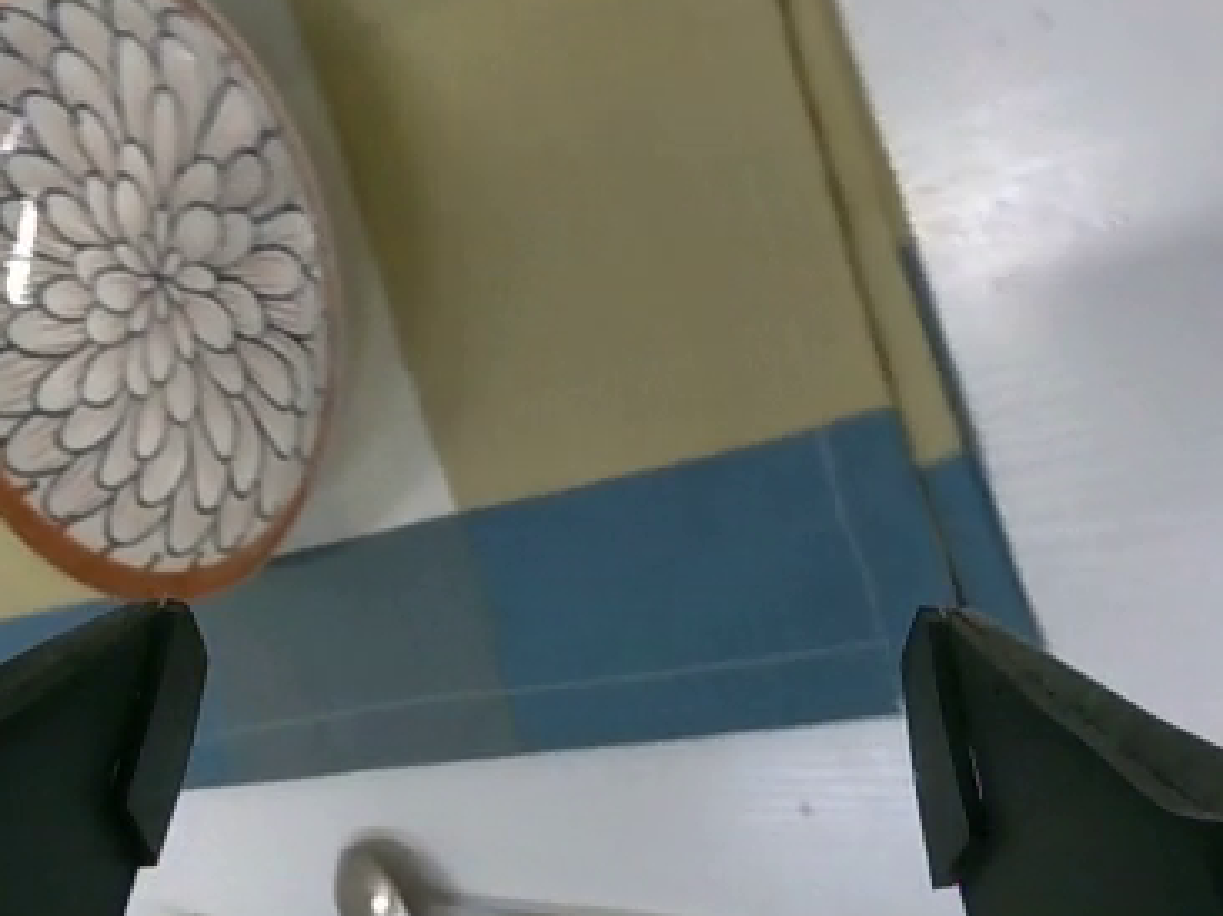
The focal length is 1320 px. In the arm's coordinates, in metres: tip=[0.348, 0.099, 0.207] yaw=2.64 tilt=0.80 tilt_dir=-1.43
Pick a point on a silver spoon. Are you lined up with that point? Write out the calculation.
Silver spoon: pixel (402, 910)
Going straight down, the gripper lands at: (1011, 376)
Error right in the image ≈ -0.190 m
Error up in the image ≈ -0.206 m
Image right, in the arm's axes = (cos(yaw), sin(yaw)) = (cos(2.64), sin(2.64)) = (-0.877, 0.481)
Image up, in the arm's axes = (-sin(yaw), cos(yaw)) = (-0.481, -0.877)
Move = error right × image right + error up × image up = -0.190 × (-0.877, 0.481) + (-0.206) × (-0.481, -0.877) = (0.266, 0.089) m
Goal = tip + move = (0.348, 0.099) + (0.266, 0.089) = (0.614, 0.188) m
Distance to move = √(0.266² + 0.089²) = 0.280 m
Lined up (within 0.02 m)? 0.280 ≥ 0.02, so no
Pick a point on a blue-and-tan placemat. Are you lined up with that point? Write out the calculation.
Blue-and-tan placemat: pixel (653, 486)
Going straight down, the gripper lands at: (1011, 376)
Error right in the image ≈ -0.093 m
Error up in the image ≈ -0.040 m
Image right, in the arm's axes = (cos(yaw), sin(yaw)) = (cos(2.64), sin(2.64)) = (-0.877, 0.481)
Image up, in the arm's axes = (-sin(yaw), cos(yaw)) = (-0.481, -0.877)
Move = error right × image right + error up × image up = -0.093 × (-0.877, 0.481) + (-0.040) × (-0.481, -0.877) = (0.101, -0.010) m
Goal = tip + move = (0.348, 0.099) + (0.101, -0.010) = (0.449, 0.089) m
Distance to move = √(0.101² + (-0.010)²) = 0.101 m
Lined up (within 0.02 m)? 0.101 ≥ 0.02, so no
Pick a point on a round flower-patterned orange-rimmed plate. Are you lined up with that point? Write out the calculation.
Round flower-patterned orange-rimmed plate: pixel (105, 202)
Going straight down, the gripper lands at: (1011, 376)
Error right in the image ≈ -0.295 m
Error up in the image ≈ 0.032 m
Image right, in the arm's axes = (cos(yaw), sin(yaw)) = (cos(2.64), sin(2.64)) = (-0.877, 0.481)
Image up, in the arm's axes = (-sin(yaw), cos(yaw)) = (-0.481, -0.877)
Move = error right × image right + error up × image up = -0.295 × (-0.877, 0.481) + 0.032 × (-0.481, -0.877) = (0.243, -0.170) m
Goal = tip + move = (0.348, 0.099) + (0.243, -0.170) = (0.591, -0.071) m
Distance to move = √(0.243² + (-0.170)²) = 0.297 m
Lined up (within 0.02 m)? 0.297 ≥ 0.02, so no
